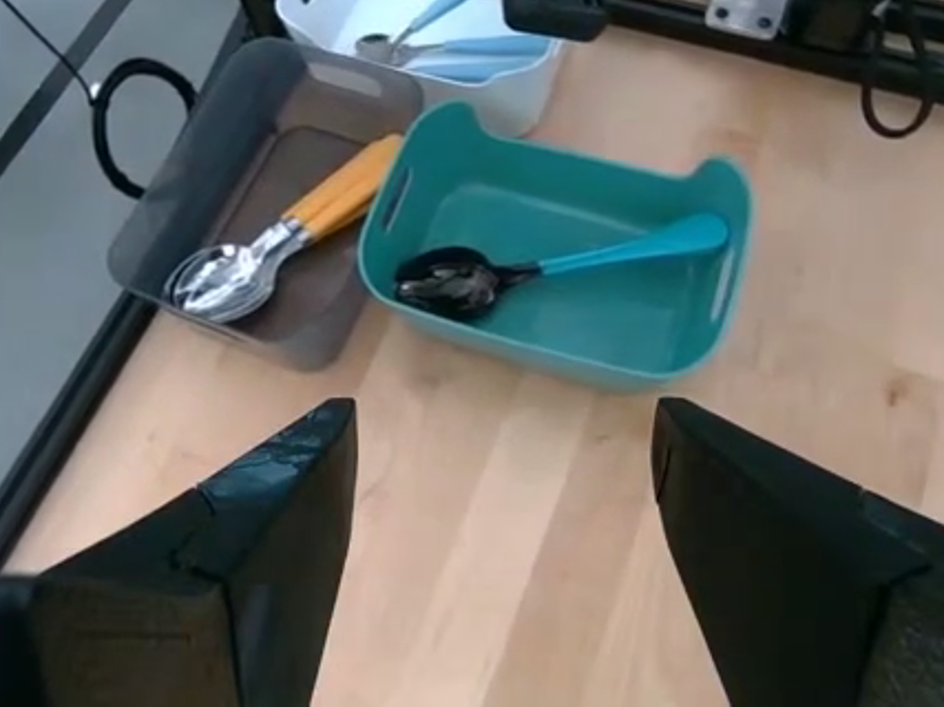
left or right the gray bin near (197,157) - Left.
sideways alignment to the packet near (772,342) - Can't see any packet.
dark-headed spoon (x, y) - (551,268)
